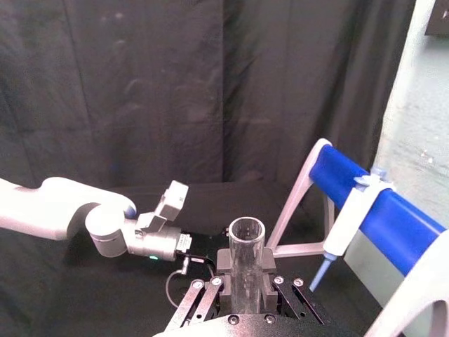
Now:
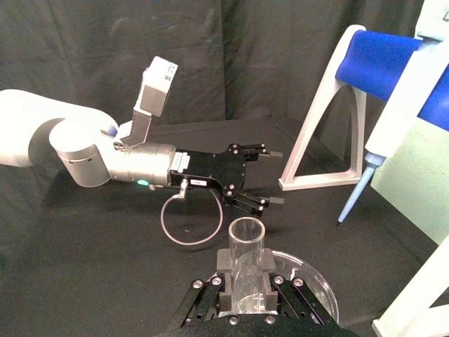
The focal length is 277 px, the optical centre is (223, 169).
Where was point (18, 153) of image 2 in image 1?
[58, 228]
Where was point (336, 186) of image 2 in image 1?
[312, 255]
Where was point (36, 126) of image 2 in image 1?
[74, 210]
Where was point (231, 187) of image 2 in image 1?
hidden
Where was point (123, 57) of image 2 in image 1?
[139, 129]
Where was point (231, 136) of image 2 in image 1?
[226, 200]
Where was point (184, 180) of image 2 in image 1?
[186, 258]
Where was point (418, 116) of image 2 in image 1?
[359, 228]
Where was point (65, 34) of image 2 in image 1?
[92, 110]
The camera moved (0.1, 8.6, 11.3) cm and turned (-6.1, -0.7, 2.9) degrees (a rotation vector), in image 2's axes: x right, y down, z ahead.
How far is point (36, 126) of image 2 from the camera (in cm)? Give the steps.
Same point in image 1: (74, 210)
Lens distortion: small
Without the rotation = (74, 210) rotated by (6.1, 0.7, -2.9) degrees = (81, 187)
Disparity in y = 187 − 126 = 61 px
Pixels from centre = 187 − 169 = 18 px
Depth = (focal length × move down − pixels from centre × move ahead) ÷ disparity = (277 × 8.6 − 18 × 11.3) ÷ 61 = (2382.2 − 203.4) ÷ 61 = 2178.8 ÷ 61 = 35.7 cm
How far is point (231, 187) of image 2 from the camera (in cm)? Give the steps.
Same point in image 1: hidden, so can't triangulate
Estimated depth ≈ 34.6 cm
